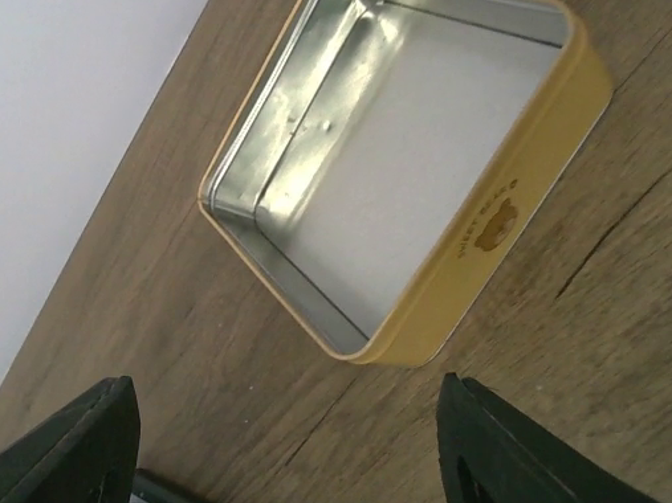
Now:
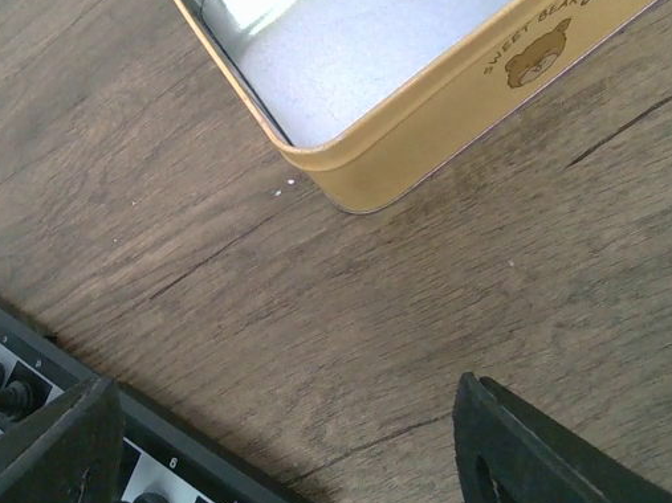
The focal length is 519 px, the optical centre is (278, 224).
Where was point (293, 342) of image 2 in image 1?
[398, 483]
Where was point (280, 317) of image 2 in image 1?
[383, 464]
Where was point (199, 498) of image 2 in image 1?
out of view
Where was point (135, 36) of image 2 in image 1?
[215, 248]
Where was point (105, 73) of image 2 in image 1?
[202, 283]
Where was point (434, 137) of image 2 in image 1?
[444, 306]
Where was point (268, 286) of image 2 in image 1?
[367, 439]
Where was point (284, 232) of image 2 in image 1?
[366, 392]
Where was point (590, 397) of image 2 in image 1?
hidden
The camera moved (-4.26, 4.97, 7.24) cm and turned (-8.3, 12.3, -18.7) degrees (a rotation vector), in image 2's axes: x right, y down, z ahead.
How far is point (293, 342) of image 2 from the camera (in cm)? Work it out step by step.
Match in image 1: (398, 483)
Lens distortion: small
Without the rotation = (398, 483) rotated by (8.3, -12.3, 18.7) degrees = (212, 399)
Disparity in x = 212 − 293 = -81 px
Pixels from centre = 212 − 278 = -66 px
Depth = (focal length × move right − pixels from centre × move ahead) ÷ disparity = (519 × (-4.26) − (-66) × 7.24) ÷ (-81) = (-2210.94 − (-477.84)) ÷ (-81) = -1733.1 ÷ (-81) = 21.4 cm
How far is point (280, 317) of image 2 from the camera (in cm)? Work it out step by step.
Match in image 1: (383, 464)
Lens distortion: small
Without the rotation = (383, 464) rotated by (8.3, -12.3, 18.7) degrees = (204, 380)
Disparity in x = 204 − 280 = -76 px
Pixels from centre = 204 − 278 = -74 px
Depth = (focal length × move right − pixels from centre × move ahead) ÷ disparity = (519 × (-4.26) − (-74) × 7.24) ÷ (-76) = (-2210.94 − (-535.76)) ÷ (-76) = -1675.18 ÷ (-76) = 22.0 cm
